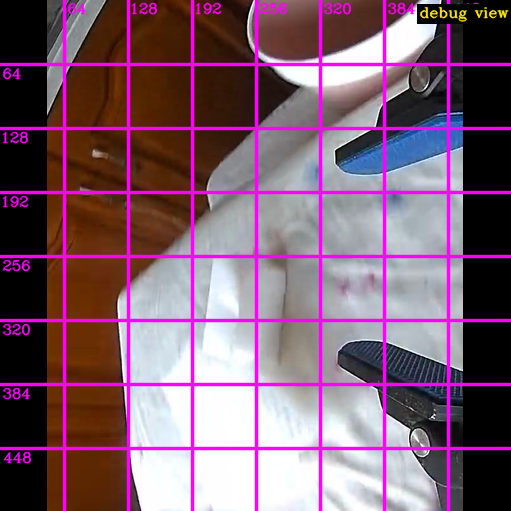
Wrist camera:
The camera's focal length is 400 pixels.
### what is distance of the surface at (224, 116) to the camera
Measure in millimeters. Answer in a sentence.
It's about 815 millimetres away.

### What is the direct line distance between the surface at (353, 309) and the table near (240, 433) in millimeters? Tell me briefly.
Approximately 116 millimetres.

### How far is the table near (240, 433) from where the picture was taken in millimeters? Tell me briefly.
Roughly 252 millimetres.

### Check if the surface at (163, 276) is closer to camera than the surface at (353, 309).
No

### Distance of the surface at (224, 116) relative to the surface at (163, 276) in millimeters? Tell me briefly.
Estimated: 572 millimetres.

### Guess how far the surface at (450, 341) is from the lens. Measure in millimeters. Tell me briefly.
Approximately 184 millimetres.

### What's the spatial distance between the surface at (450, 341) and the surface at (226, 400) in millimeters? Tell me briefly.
About 158 millimetres.

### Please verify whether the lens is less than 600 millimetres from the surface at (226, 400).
Yes

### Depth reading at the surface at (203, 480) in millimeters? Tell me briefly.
About 262 millimetres from the camera.

